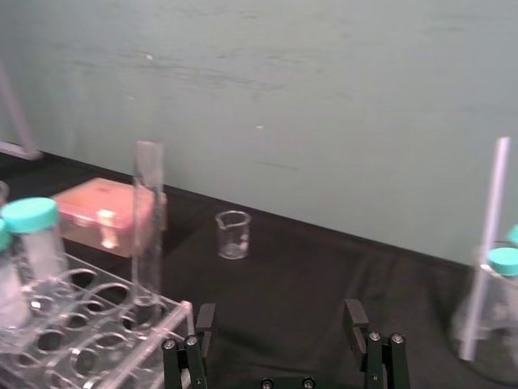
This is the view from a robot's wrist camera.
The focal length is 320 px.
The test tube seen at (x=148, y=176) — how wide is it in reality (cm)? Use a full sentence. The test tube seen at (x=148, y=176) is roughly 1.7 cm across.
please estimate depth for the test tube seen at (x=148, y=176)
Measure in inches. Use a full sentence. From the lens, the test tube seen at (x=148, y=176) is about 7.9 in away.
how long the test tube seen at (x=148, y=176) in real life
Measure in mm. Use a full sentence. Physically, the test tube seen at (x=148, y=176) is about 111 mm in length.
